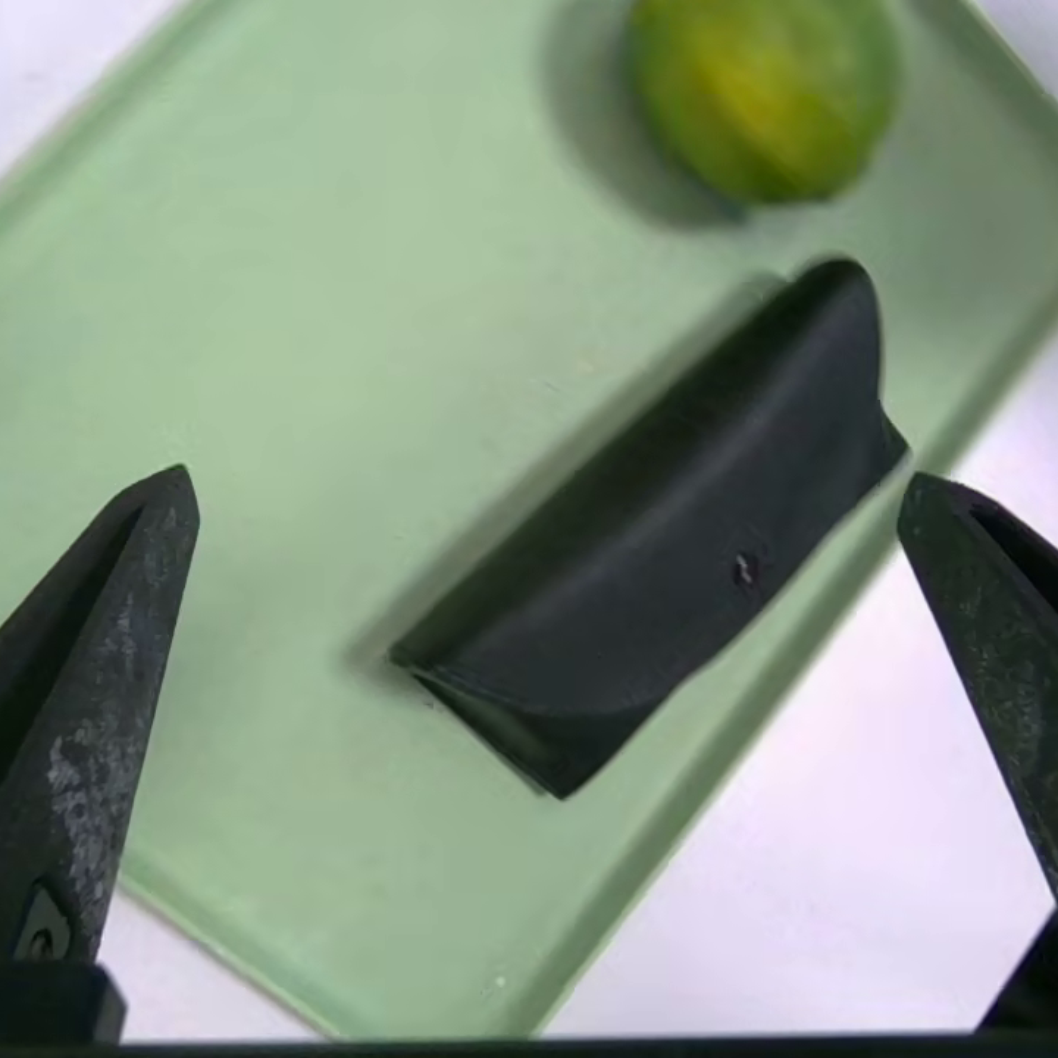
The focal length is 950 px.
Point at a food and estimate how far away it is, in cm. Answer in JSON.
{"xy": [764, 71], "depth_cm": 24.9}
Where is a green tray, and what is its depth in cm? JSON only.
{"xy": [340, 281], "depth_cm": 28.1}
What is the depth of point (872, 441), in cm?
28.9
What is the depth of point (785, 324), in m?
0.278
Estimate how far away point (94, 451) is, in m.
0.266
